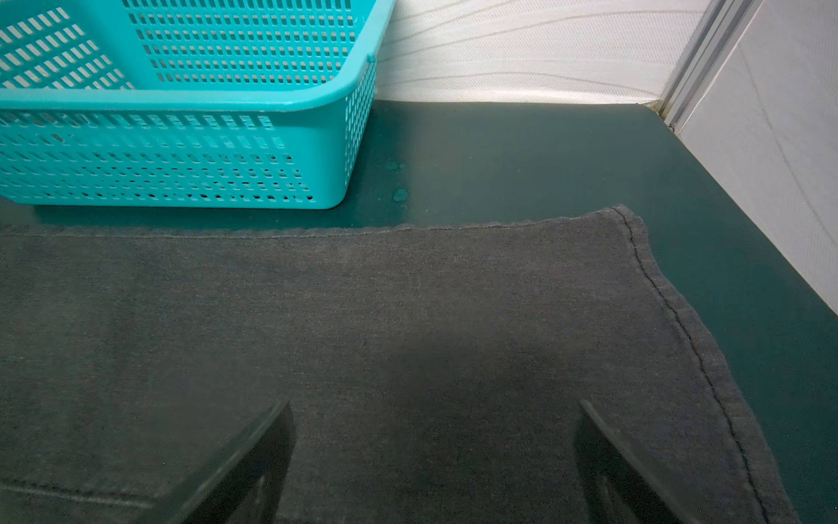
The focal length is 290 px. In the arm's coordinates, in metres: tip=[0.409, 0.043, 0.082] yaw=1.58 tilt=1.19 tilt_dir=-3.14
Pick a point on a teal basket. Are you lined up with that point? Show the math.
Teal basket: pixel (181, 105)
Spot straight below the gripper: (421, 465)
Offset right in the image ~ -0.130 m
Offset up in the image ~ 0.133 m
Image right, in the arm's axes = (cos(yaw), sin(yaw)) = (cos(1.58), sin(1.58)) = (-0.009, 1.000)
Image up, in the arm's axes = (-sin(yaw), cos(yaw)) = (-1.000, -0.009)
Move = offset right * image right + offset up * image up = -0.130 * (-0.009, 1.000) + 0.133 * (-1.000, -0.009) = (-0.132, -0.131) m
Target = tip + move = (0.409, 0.043) + (-0.132, -0.131) = (0.277, -0.088) m
Length of the move = sqrt((-0.132)**2 + (-0.131)**2) = 0.186 m
Lined up (within 0.02 m)? 0.186 >= 0.02, so no
